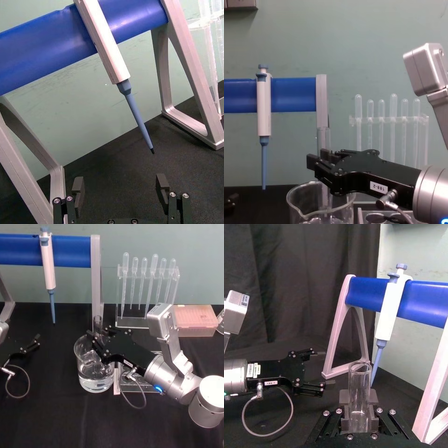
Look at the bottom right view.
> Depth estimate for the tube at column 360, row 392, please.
Approx. 0.139 meters
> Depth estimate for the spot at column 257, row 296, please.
Approx. 0.674 meters
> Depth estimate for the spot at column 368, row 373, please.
Approx. 0.136 meters
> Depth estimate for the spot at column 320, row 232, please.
Approx. 0.708 meters
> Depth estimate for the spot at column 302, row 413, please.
Approx. 0.393 meters
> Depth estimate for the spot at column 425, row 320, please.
Approx. 0.297 meters
